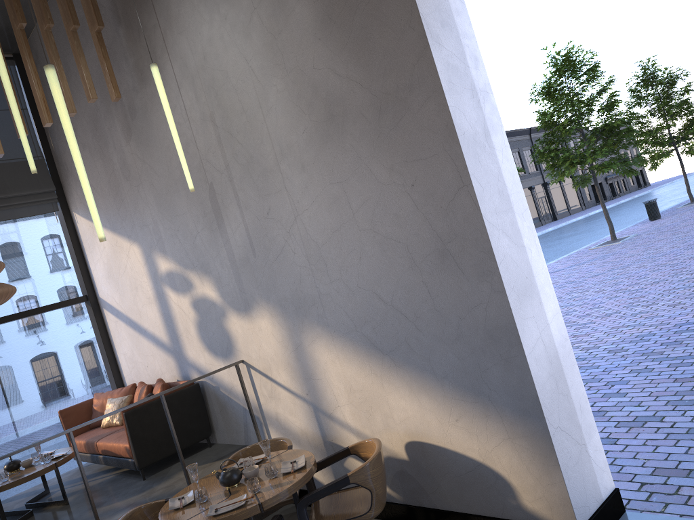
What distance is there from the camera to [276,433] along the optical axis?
5510 millimetres

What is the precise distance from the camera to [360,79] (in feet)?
12.6

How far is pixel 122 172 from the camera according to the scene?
6.59 metres

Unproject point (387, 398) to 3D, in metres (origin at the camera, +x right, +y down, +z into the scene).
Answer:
(0.29, 1.00, 4.32)

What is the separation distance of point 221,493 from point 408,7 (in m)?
3.29

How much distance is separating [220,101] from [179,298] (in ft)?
7.44

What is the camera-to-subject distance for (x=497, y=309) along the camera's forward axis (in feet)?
11.4

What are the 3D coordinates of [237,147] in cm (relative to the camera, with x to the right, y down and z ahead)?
(-90, -93, 495)

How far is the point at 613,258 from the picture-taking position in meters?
15.9

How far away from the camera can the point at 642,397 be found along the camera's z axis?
18.5ft

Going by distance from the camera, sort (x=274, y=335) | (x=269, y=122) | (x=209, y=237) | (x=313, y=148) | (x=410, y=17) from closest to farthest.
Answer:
(x=410, y=17) < (x=313, y=148) < (x=269, y=122) < (x=274, y=335) < (x=209, y=237)

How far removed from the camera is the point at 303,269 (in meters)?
4.68

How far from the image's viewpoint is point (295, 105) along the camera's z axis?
4.33 m

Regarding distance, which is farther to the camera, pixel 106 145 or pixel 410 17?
pixel 106 145

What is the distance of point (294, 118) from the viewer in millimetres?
4364

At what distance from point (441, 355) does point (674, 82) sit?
84.6ft

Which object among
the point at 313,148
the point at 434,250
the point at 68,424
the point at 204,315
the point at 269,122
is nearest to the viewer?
the point at 434,250

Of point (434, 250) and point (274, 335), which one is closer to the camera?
point (434, 250)

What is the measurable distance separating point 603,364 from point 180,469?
4822 mm

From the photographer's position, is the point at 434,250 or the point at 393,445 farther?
the point at 393,445

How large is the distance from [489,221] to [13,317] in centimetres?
631

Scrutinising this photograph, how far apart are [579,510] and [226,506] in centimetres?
209

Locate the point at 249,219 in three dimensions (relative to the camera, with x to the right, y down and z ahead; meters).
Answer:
(-0.82, -0.34, 5.05)
